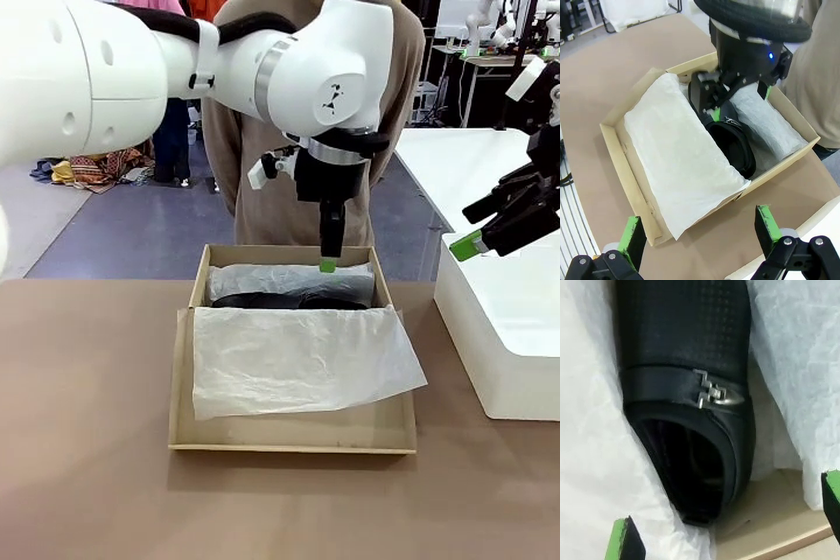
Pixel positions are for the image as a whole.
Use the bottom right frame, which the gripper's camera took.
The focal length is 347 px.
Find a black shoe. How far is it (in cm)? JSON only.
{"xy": [680, 344], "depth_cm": 21.3}
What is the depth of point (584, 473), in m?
0.250
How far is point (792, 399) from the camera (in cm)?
24.2
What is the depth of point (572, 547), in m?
0.277
